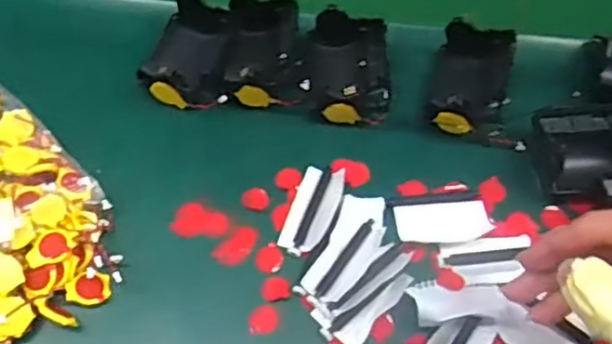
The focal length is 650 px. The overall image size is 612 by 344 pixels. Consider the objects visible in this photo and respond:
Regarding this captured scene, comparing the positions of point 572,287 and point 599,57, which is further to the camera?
point 599,57

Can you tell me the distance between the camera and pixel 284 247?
386mm

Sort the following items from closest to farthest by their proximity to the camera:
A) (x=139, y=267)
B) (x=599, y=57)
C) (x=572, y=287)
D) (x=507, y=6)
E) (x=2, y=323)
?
(x=572, y=287), (x=2, y=323), (x=139, y=267), (x=599, y=57), (x=507, y=6)

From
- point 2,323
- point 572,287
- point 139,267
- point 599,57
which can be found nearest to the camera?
point 572,287

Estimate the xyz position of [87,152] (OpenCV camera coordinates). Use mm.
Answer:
(-140, -12, 416)

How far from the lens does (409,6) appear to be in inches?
24.94

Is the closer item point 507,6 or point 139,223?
point 139,223

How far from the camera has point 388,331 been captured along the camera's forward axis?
0.362 meters

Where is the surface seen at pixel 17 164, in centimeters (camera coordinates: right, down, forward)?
(-17.0, -0.5, 38.2)

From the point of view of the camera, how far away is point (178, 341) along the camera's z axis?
358mm

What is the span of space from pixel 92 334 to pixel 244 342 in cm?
8.4

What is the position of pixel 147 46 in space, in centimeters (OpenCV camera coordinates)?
(-11.0, -8.7, 45.2)

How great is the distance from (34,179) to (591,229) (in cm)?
29.8

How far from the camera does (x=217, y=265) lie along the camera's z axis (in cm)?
38.0

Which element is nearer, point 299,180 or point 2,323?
point 2,323

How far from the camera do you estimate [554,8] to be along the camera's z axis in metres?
0.518

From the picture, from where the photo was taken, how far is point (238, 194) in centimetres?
40.3

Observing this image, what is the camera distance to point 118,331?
0.359 meters

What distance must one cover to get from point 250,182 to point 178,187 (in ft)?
0.148

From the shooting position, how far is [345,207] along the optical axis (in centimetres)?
39.7

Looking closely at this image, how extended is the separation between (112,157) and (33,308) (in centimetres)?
10.7

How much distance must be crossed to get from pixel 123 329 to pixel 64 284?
0.135 feet

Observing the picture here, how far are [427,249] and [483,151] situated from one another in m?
0.079
